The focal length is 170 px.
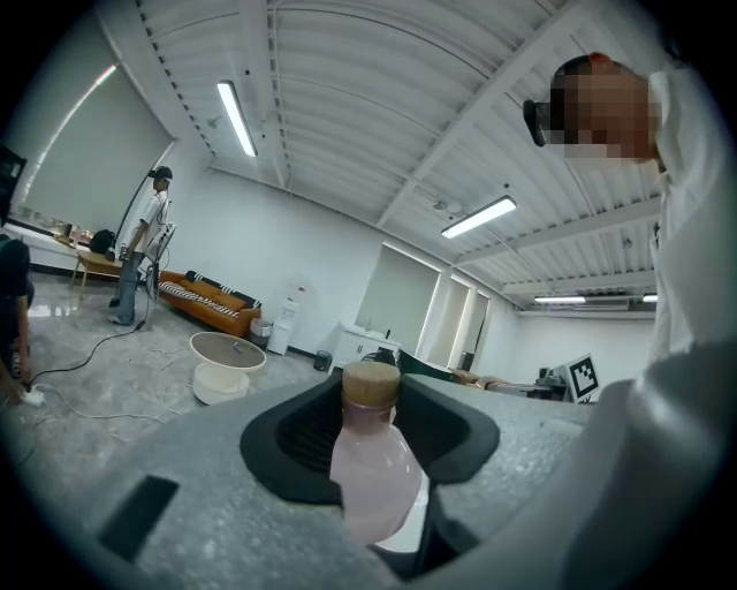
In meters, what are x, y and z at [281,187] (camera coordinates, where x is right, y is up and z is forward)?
(-1.608, 1.908, 2.737)

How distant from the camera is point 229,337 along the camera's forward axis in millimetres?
1301

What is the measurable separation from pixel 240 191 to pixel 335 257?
7.728 feet

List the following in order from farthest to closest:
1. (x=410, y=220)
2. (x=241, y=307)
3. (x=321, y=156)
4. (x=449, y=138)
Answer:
(x=410, y=220), (x=241, y=307), (x=321, y=156), (x=449, y=138)

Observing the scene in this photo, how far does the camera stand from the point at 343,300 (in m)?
3.114

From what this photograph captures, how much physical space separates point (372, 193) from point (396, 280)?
1.711 m

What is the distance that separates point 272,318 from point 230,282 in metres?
1.000

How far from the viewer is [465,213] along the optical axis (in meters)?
2.089

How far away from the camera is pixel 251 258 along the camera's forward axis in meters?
2.723

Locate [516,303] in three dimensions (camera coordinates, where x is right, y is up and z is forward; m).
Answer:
(4.164, -0.366, 4.052)

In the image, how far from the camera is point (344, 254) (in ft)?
10.396

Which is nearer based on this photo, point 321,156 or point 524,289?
point 321,156

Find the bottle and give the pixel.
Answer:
(371, 462)

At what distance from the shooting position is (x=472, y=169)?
1.519 meters

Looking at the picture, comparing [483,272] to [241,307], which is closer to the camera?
[241,307]

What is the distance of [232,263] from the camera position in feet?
8.603

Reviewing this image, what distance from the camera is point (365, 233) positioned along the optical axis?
10.830 ft

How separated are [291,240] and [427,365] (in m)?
3.257
